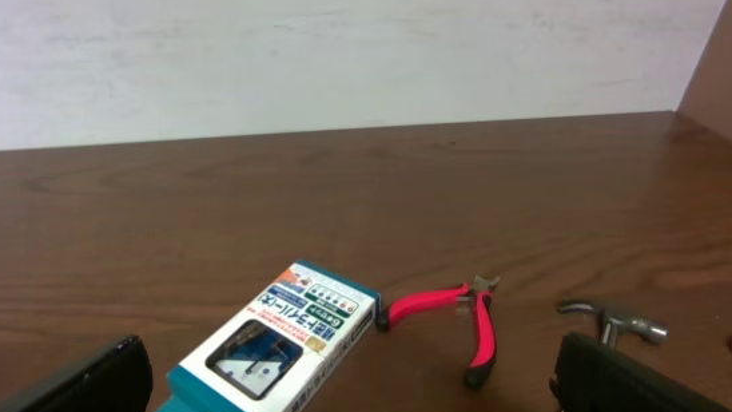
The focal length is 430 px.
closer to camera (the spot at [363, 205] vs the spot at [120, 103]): spot at [363, 205]
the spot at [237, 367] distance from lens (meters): 0.27
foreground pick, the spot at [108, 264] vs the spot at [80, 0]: spot at [108, 264]
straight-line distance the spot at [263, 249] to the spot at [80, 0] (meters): 0.37
